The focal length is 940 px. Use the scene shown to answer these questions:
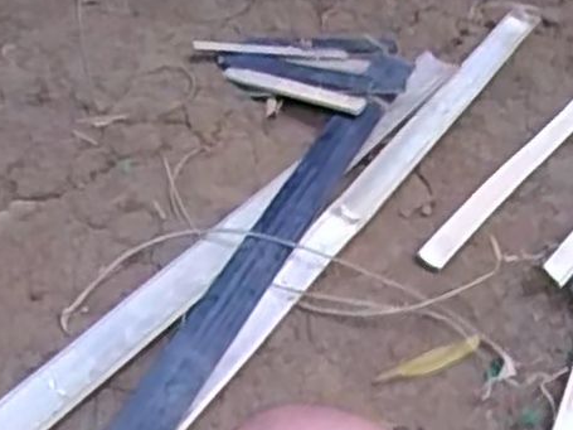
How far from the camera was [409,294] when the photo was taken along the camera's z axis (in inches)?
39.18

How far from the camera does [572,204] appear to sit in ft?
3.607

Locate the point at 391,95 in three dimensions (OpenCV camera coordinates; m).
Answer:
(0.134, -0.153, 1.191)

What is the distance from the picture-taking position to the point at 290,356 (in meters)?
0.954

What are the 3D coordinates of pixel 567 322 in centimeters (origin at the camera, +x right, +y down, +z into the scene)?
(29.6, 11.3, 97.8)

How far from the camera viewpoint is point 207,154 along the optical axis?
1172 millimetres

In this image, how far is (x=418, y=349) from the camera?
0.979 metres

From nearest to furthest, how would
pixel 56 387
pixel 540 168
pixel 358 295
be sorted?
pixel 56 387, pixel 358 295, pixel 540 168

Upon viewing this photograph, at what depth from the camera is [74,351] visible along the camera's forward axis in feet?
3.075

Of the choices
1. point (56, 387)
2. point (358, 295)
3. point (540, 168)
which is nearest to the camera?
point (56, 387)

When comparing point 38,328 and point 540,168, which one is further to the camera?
point 540,168

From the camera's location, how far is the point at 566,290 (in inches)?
38.74

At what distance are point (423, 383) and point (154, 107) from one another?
49.1 centimetres

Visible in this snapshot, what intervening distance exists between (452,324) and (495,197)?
19.6 cm

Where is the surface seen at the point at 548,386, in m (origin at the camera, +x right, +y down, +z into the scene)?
(0.263, 0.171, 0.935)

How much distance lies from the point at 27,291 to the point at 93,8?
47.2cm

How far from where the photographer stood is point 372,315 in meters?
0.987

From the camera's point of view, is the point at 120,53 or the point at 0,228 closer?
the point at 0,228

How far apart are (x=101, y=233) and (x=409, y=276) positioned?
34.9 centimetres

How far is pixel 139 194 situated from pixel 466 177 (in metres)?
0.390

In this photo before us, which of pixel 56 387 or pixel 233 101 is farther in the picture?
pixel 233 101

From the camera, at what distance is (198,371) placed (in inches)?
35.94

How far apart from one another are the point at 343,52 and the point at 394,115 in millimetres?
152
